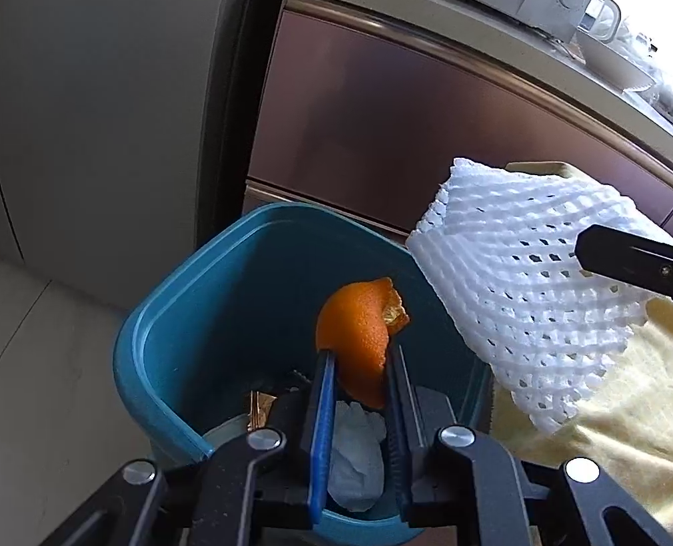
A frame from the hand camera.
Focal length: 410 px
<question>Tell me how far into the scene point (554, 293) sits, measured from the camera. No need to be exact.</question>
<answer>143 mm, roughly.</answer>
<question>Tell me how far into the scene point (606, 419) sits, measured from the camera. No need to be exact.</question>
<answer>163 mm, roughly.</answer>
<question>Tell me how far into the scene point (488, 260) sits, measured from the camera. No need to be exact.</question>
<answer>153 mm, roughly.</answer>
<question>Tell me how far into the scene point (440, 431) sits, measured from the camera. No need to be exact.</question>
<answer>79 mm, roughly.</answer>
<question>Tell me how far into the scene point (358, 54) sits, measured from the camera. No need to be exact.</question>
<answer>488 mm, roughly.</answer>
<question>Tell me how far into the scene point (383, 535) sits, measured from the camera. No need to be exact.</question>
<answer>151 mm, roughly.</answer>
